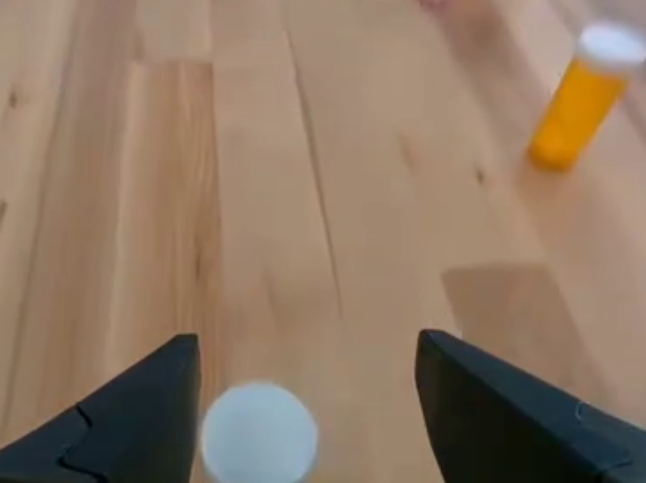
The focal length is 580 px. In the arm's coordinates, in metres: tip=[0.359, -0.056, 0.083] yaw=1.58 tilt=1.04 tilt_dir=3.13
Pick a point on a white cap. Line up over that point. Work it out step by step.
White cap: at (259, 457)
Where the gripper would land: (295, 424)
Gap right in the image ≈ -0.008 m
Gap up in the image ≈ -0.008 m
Image right, in the arm's axes = (cos(yaw), sin(yaw)) = (cos(1.58), sin(1.58)) = (-0.009, 1.000)
Image up, in the arm's axes = (-sin(yaw), cos(yaw)) = (-1.000, -0.009)
Move = gap right * image right + gap up * image up = -0.008 * (-0.009, 1.000) + (-0.008) * (-1.000, -0.009) = (0.008, -0.008) m
New position = tip + move = (0.359, -0.056) + (0.008, -0.008) = (0.367, -0.064) m
Length of the move = sqrt(0.008^2 + (-0.008)^2) = 0.011 m
Lined up before moving (within 0.02 m)? 0.011 < 0.02, so yes
